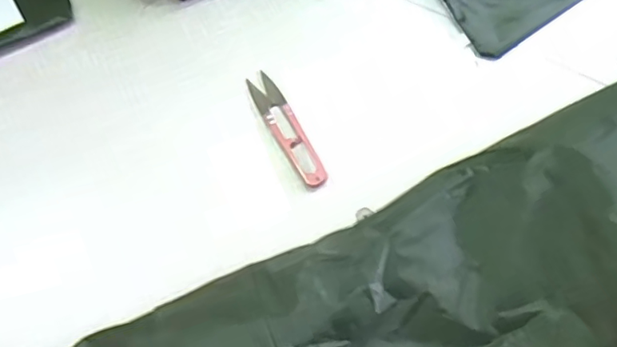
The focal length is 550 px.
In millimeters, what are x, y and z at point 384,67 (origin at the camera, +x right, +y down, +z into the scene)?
(60, -84, 439)

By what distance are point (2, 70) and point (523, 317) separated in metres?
0.424

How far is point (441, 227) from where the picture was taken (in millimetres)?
332

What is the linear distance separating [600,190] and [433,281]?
0.107 m

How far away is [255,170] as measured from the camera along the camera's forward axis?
1.380 feet

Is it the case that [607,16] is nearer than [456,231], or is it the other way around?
[456,231]

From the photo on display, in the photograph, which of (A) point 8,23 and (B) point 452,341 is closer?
(B) point 452,341

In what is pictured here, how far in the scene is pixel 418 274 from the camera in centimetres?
32.4

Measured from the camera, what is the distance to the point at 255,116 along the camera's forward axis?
1.417 feet

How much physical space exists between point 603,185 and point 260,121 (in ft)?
0.790

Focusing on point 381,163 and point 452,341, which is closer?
point 452,341

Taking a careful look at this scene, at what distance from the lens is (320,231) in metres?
0.408

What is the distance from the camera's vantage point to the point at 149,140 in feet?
1.426

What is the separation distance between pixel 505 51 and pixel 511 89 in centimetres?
3.2

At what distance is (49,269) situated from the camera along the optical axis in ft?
1.342

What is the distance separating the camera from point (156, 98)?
1.453ft

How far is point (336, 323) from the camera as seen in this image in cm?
31.9

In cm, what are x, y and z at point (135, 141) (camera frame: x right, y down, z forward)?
(-13.6, -2.5, 43.4)

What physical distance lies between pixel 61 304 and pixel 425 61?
13.12 inches

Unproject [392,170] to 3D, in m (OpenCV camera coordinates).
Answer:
(0.064, -0.002, 0.419)

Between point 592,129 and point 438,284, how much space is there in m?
0.131
